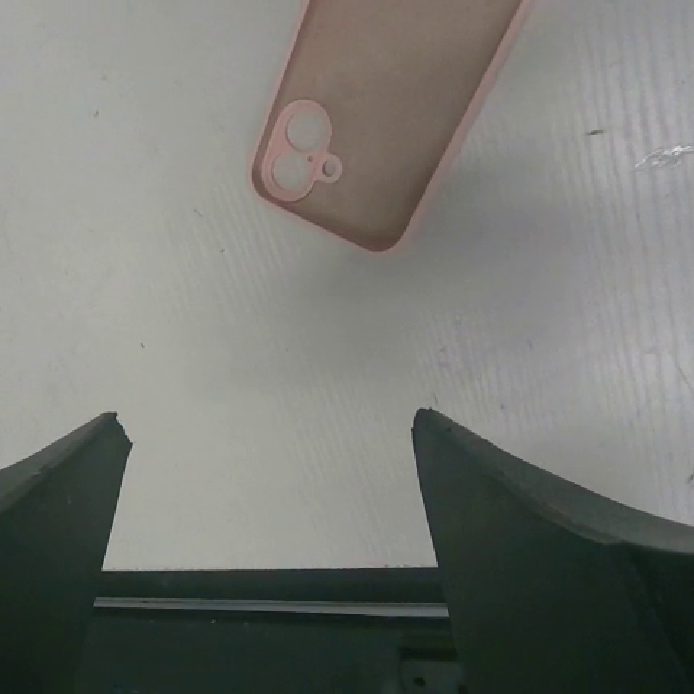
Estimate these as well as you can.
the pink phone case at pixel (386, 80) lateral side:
right
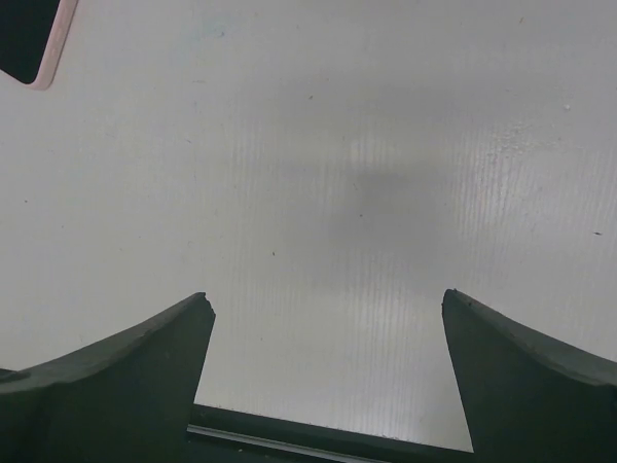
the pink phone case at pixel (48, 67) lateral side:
left
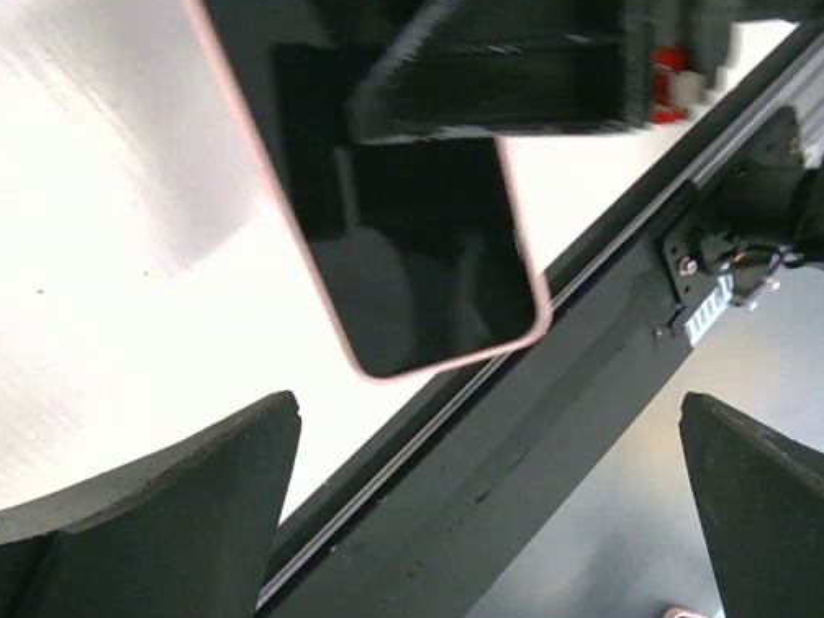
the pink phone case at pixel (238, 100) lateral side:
left
